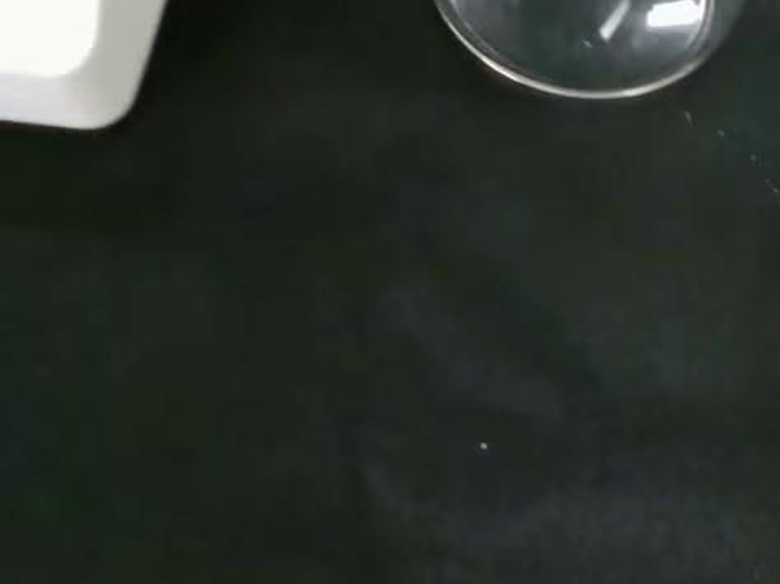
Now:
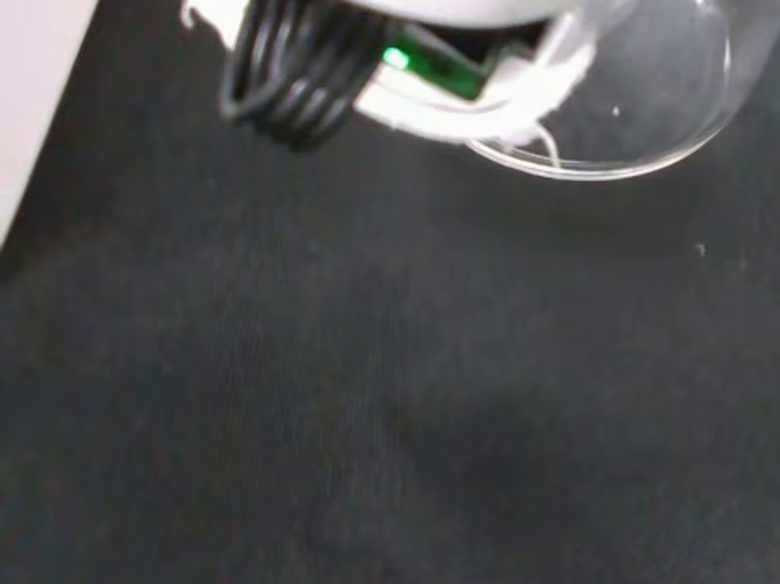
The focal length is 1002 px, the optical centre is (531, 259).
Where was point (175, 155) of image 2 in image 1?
[264, 11]
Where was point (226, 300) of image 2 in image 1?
[302, 138]
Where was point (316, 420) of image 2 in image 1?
[366, 237]
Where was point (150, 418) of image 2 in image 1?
[246, 227]
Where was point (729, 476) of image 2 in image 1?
[676, 302]
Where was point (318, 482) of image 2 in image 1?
[365, 284]
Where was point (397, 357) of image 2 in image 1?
[430, 193]
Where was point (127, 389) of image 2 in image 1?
[229, 203]
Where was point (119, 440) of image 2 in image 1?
[224, 241]
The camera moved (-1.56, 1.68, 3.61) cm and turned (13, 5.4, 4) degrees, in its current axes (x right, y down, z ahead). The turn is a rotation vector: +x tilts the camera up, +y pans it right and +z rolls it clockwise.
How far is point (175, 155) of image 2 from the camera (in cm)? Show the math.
In image 1: (264, 11)
Lens distortion: small
Corrected for the turn = (264, 11) rotated by (-13, -5.4, -4) degrees = (160, 262)
Shift in y = 262 - 155 = 107 px
Pixels from centre = 262 - 259 = 3 px
Depth = (focal length · move down - pixels from centre · move ahead) / shift = (1002 · 1.68 - 3 · 3.61) / 107 = (1683.36 - 10.83) / 107 = 1672.53 / 107 = 15.6 cm
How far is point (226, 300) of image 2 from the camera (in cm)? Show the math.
In image 1: (302, 138)
Lens distortion: small
Corrected for the turn = (302, 138) rotated by (-13, -5.4, -4) degrees = (200, 386)
Shift in y = 386 - 300 = 86 px
Pixels from centre = 386 - 259 = 127 px
Depth = (focal length · move down - pixels from centre · move ahead) / shift = (1002 · 1.68 - 127 · 3.61) / 86 = (1683.36 - 458.47) / 86 = 1224.89 / 86 = 14.2 cm
